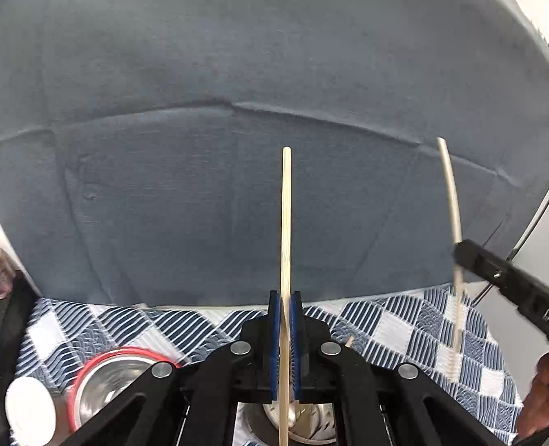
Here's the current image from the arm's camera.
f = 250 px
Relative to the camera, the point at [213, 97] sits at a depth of 19.0 cm.
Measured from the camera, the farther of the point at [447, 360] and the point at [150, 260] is the point at [447, 360].
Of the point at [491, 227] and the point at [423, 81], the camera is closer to the point at [423, 81].
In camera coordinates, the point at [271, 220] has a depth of 28.9 cm.
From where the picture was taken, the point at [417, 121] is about 22.8 cm away.
